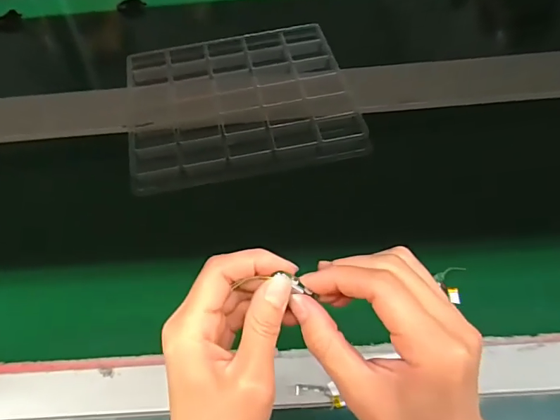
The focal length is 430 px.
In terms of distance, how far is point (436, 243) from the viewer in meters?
1.130

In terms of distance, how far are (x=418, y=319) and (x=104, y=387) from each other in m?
0.307

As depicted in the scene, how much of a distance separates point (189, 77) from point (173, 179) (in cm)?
16.6

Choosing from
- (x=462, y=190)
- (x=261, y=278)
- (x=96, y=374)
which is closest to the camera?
(x=261, y=278)

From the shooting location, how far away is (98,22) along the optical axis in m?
1.114

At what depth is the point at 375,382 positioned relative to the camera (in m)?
0.223

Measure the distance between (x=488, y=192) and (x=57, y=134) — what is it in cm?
88.1

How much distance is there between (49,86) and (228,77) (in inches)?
20.66

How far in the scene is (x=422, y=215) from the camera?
1.129m

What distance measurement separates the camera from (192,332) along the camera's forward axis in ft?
0.716

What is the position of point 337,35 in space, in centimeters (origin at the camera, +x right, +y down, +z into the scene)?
(15.9, -49.5, 120.3)

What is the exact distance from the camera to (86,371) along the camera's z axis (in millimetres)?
392

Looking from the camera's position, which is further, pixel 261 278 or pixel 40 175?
pixel 40 175

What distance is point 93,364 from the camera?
397 mm

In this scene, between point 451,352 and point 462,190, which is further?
point 462,190

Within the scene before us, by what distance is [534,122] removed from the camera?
86.7cm

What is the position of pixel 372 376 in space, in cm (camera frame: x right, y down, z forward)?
(4.4, 8.1, 22.4)

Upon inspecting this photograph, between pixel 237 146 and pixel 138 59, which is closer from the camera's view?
pixel 237 146

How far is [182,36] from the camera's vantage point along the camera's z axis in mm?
982

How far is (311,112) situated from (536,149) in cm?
56.5

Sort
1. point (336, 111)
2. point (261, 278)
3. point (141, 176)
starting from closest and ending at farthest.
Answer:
point (261, 278) → point (141, 176) → point (336, 111)

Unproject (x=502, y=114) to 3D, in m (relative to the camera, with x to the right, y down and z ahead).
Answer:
(0.448, -0.198, 0.918)

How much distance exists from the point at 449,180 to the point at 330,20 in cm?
53.2
